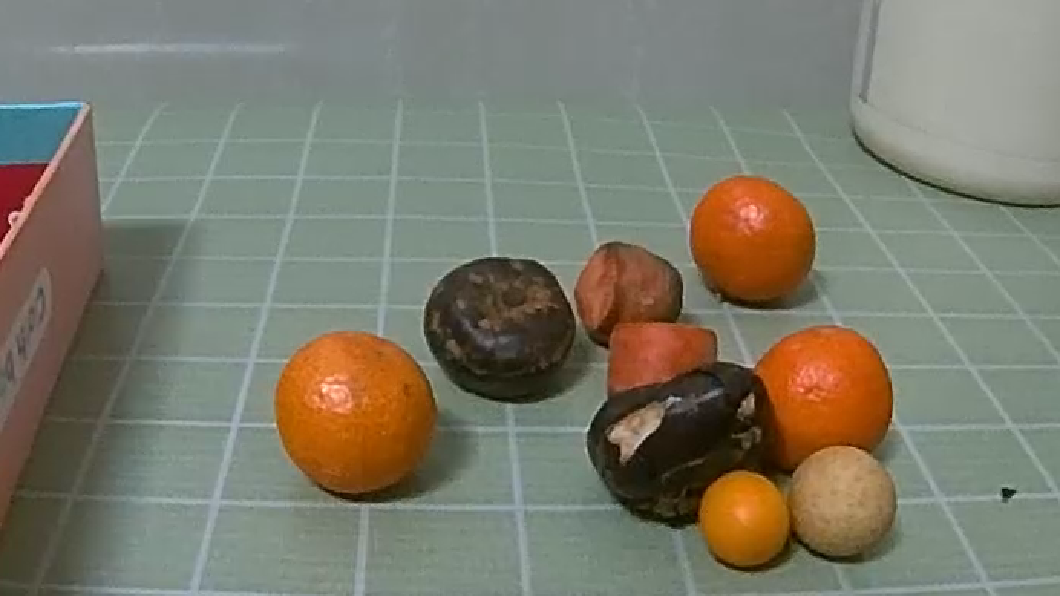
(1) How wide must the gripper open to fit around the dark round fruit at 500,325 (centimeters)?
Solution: 4.2 centimeters.
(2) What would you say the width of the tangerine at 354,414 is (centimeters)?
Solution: 3.9 centimeters.
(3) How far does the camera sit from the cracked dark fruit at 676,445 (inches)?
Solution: 9.8 inches.
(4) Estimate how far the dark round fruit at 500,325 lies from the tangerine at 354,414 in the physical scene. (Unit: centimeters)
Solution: 6.4 centimeters.
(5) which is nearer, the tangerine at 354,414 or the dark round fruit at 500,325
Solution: The tangerine.
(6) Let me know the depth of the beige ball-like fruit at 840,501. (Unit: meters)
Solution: 0.246 meters.
